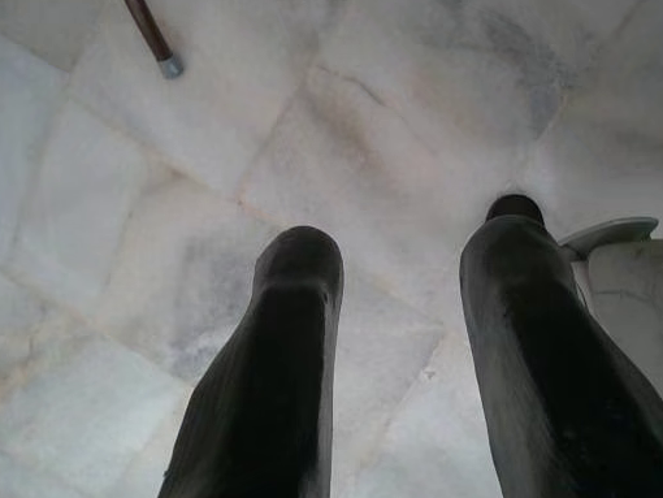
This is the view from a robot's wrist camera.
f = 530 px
- Give me the depth of pixel [351, 55].
[A] 60.2 cm
[B] 87.9 cm
[C] 128.4 cm
[D] 41.2 cm
- A
- Calculate the distance from pixel [5, 40] to pixel [86, 479].
[A] 32.6 cm
[B] 57.8 cm
- B
- When you look at this photo, can you tell me which of the two, pixel [325, 164] or pixel [86, 479], is positioned farther away from the camera that took it?
[A] pixel [86, 479]
[B] pixel [325, 164]
- A
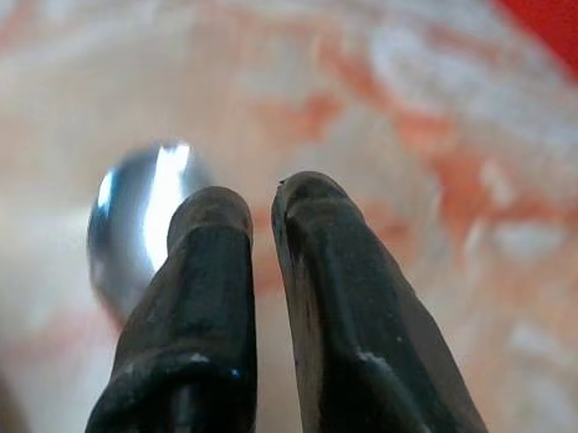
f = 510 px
- Give me the depth of pixel [366, 78].
[A] 28.4 cm
[B] 45.5 cm
- A
- Calculate the distance from pixel [321, 158] to pixel [92, 349].
[A] 25.6 cm
[B] 13.1 cm
- B
- When you look at this photo, can you tell me which of the two, pixel [41, 354] or pixel [558, 247], is positioned farther away from the camera that took it?
[A] pixel [41, 354]
[B] pixel [558, 247]
- B
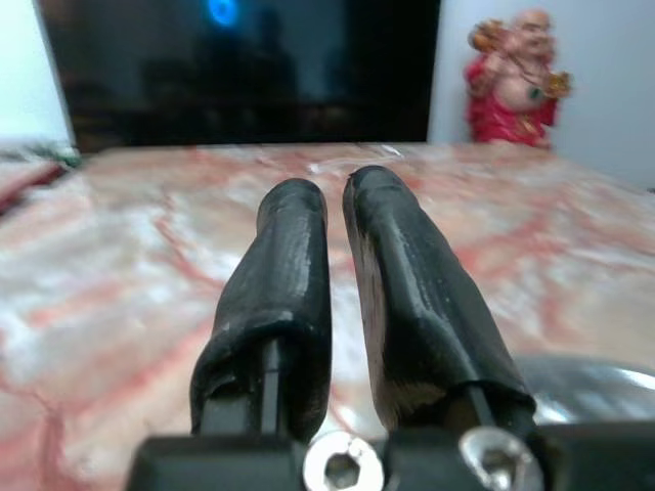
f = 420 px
- Give me the depth of pixel [527, 291].
[A] 19.8 cm
[B] 35.3 cm
[C] 11.1 cm
[D] 63.1 cm
- B
- Calculate the distance from pixel [391, 460] to pixel [108, 295].
[A] 16.7 cm
[B] 68.9 cm
[C] 33.9 cm
- C
- When you look at this photo, can you tell me which of the two, pixel [575, 311] or pixel [47, 452], is positioned farther away from the camera that took it?
[A] pixel [575, 311]
[B] pixel [47, 452]
- A
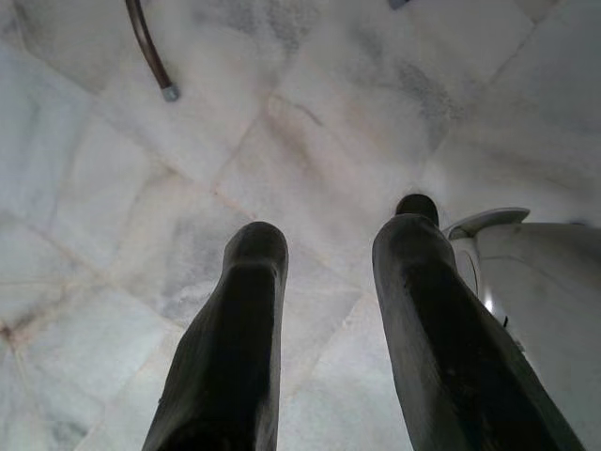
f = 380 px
- Give me the depth of pixel [187, 119].
[A] 37.0 cm
[B] 64.2 cm
[C] 111.4 cm
- B
- Calculate the distance from pixel [92, 337] to pixel [221, 138].
[A] 31.0 cm
[B] 43.8 cm
[C] 61.8 cm
[D] 22.0 cm
- B
